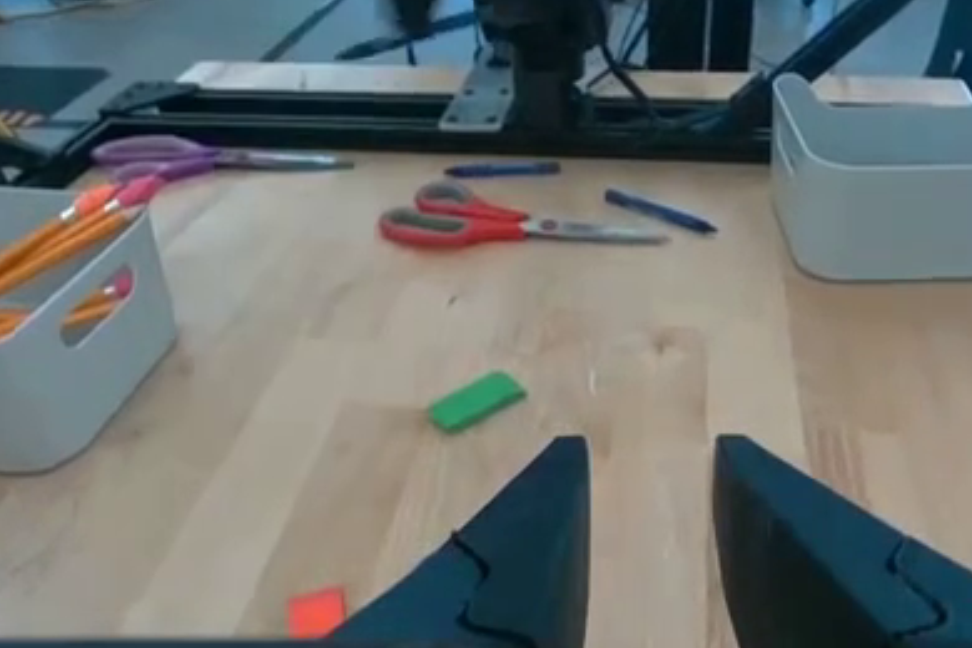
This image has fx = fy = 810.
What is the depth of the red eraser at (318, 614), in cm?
31.0
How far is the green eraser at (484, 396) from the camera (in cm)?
42.8
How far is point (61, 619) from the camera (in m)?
0.329
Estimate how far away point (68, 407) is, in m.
0.386
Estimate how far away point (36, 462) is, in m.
0.385
